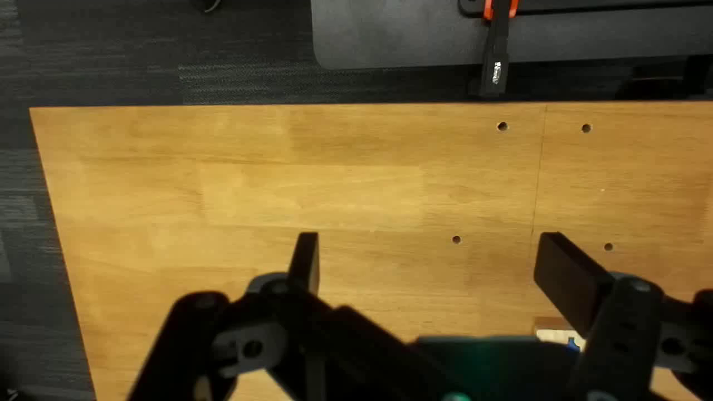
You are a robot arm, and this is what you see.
Can you see whether the spot at pixel [250, 219] or the spot at pixel [93, 65] is farther from the camera?
Answer:
spot at pixel [93, 65]
If I drew a straight line from the spot at pixel [250, 219] to the spot at pixel [46, 76], how long would it be, in cm? Just the number.
Answer:
115.7
I'd like the distance from the camera to the spot at pixel [490, 264]. [cm] Just the number.
Answer:
47.2
Is the camera closer to the spot at pixel [282, 85] than to the spot at pixel [671, 242]? True or false?
Answer:
false
Can you tell how far the spot at pixel [509, 376] is from the camera, in cm? Just the number.
Answer:
8.4
Please report the distance between the lens and the spot at pixel [46, 76]. [cm] Just the number.
Answer:
123.5
What is the Euclidean distance between the spot at pixel [509, 376] and the spot at pixel [93, 65], in cm? Just the number.
Answer:
144.6
